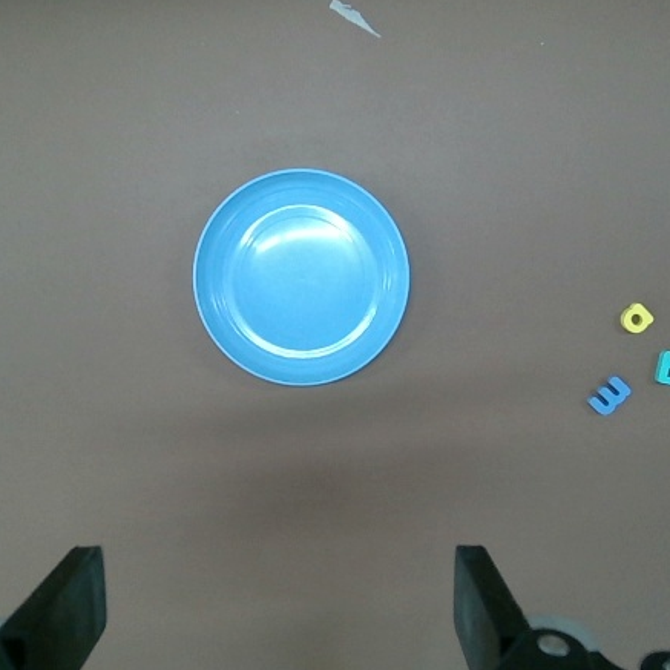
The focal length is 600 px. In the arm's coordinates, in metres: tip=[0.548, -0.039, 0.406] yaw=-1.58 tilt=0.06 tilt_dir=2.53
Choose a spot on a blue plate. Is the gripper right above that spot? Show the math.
Blue plate: at (302, 266)
Spot straight below the gripper: (323, 341)
Error right in the picture ~ -0.018 m
Error up in the picture ~ 0.071 m
Picture right, in the arm's axes = (cos(yaw), sin(yaw)) = (cos(-1.58), sin(-1.58)) = (-0.009, -1.000)
Picture up, in the arm's axes = (-sin(yaw), cos(yaw)) = (1.000, -0.009)
Move = error right * picture right + error up * picture up = -0.018 * (-0.009, -1.000) + 0.071 * (1.000, -0.009) = (0.071, 0.017) m
New position = tip + move = (0.548, -0.039) + (0.071, 0.017) = (0.619, -0.022) m
Length of the move = sqrt(0.071**2 + 0.017**2) = 0.073 m
Lined up (within 0.02 m)? 0.073 >= 0.02, so no
